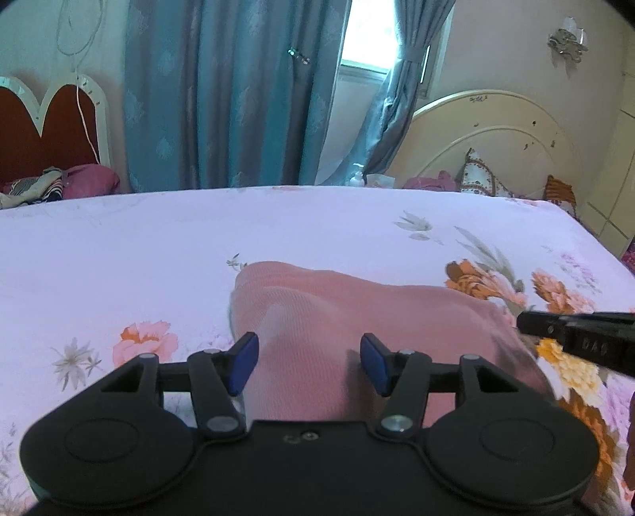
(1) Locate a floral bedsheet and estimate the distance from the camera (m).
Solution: (x=159, y=246), 0.295 meters
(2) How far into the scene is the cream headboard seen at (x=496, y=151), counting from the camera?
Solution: 1.288 meters.
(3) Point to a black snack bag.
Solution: No black snack bag in view.
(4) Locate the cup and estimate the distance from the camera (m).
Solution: Not visible.
